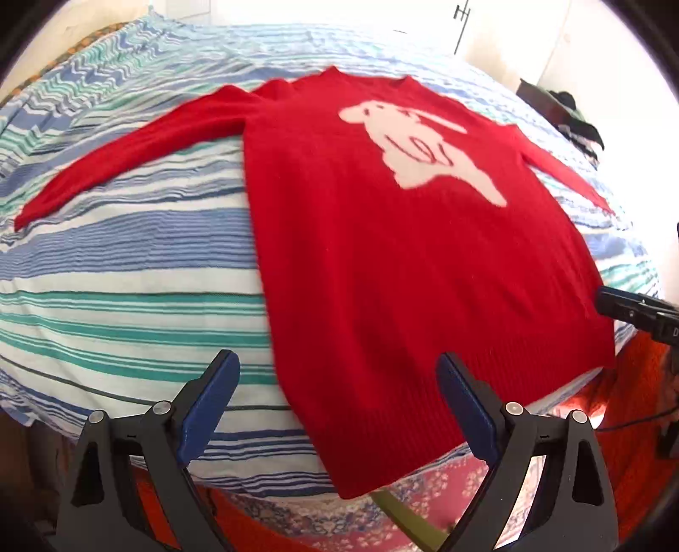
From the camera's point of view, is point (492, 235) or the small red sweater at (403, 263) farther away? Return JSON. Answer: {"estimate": "point (492, 235)"}
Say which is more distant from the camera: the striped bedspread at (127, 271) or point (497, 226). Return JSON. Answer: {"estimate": "point (497, 226)"}
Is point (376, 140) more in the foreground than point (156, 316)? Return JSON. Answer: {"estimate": false}
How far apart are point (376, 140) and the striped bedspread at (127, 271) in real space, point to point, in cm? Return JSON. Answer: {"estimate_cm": 23.3}
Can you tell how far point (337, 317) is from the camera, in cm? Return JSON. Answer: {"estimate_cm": 12.8}
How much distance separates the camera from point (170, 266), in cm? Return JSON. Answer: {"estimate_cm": 13.4}
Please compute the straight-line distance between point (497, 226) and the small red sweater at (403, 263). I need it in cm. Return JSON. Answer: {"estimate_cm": 10.0}
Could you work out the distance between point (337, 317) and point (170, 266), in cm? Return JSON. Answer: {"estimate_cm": 10.4}
